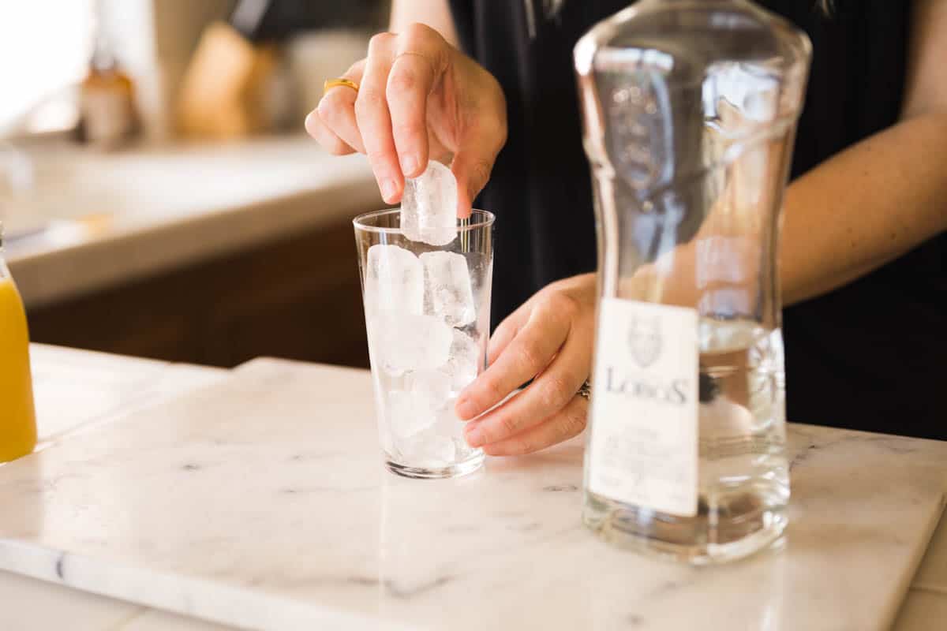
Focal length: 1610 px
Next: overall length of the glass filled with ice. Answer in inches.
It measures roughly 6.0 in.
how far apart the ice cube near (431, 207) and the glass filled with ice near (424, 324)
Answer in inches.
Straight line: 2.4 in.
longest dimension the bottle label near (645, 406)
Answer in inches.
Probably 3.4 in.
Of the ice cube near (431, 207) and the bottle label near (645, 406), which sits deeper in the scene?
The ice cube.
Give an estimate of the overall length of the ice cube near (431, 207). Answer in inches.
around 1.6 in
Quick check: width of the ice cube near (431, 207) in inches?
I'd say 1.1 in.
Test: the bottle label near (645, 406) width greater than 0.9 in?
yes
